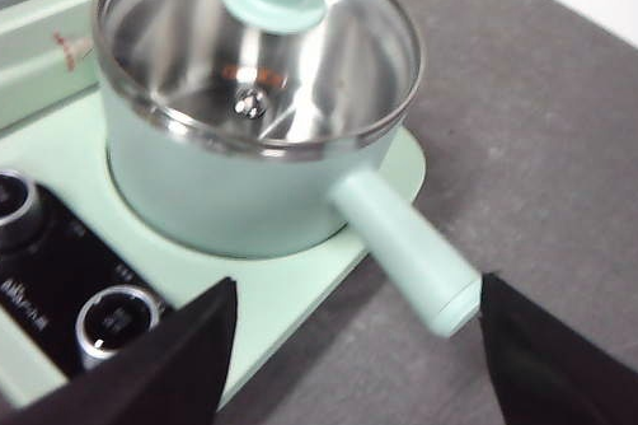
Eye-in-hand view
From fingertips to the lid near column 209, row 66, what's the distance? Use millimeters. 220 mm
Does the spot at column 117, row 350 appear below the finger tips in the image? yes
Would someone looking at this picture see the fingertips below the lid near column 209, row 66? yes
